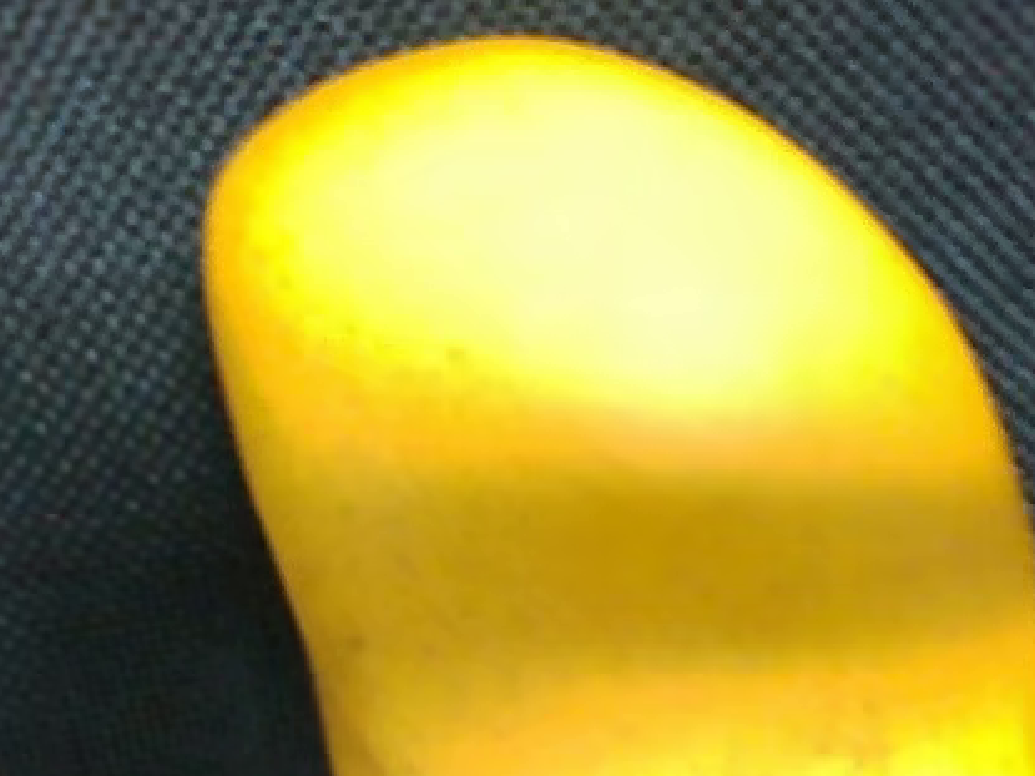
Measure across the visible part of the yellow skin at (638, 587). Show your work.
Real size ≈ 5.3 cm
Opposite edges: (314, 670), (1020, 490)
Apparent size = √((1020 − 314)² + (670 − 490)²) = 729 px
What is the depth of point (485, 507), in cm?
10.1
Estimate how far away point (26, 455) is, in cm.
14.4
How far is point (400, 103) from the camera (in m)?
0.101
